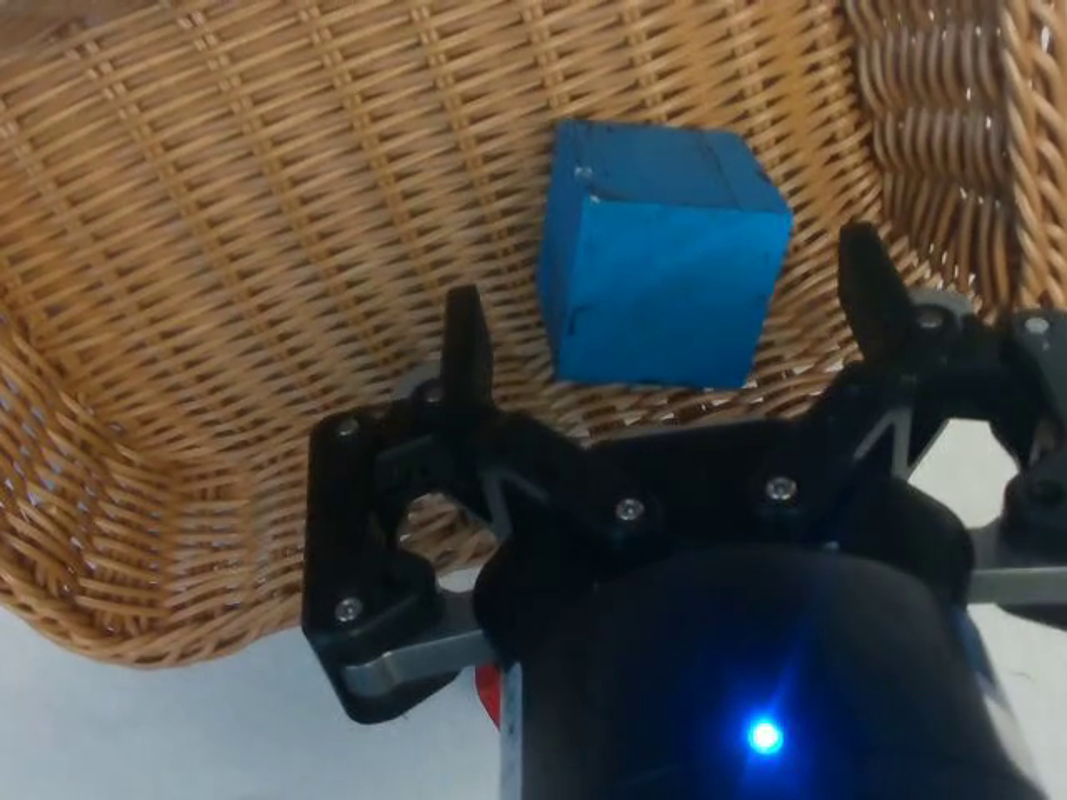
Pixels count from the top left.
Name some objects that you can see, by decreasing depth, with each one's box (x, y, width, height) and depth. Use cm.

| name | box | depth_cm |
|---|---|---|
| brown wicker basket | [0, 0, 1067, 665] | 27.8 |
| blue cube | [539, 120, 253, 268] | 23.6 |

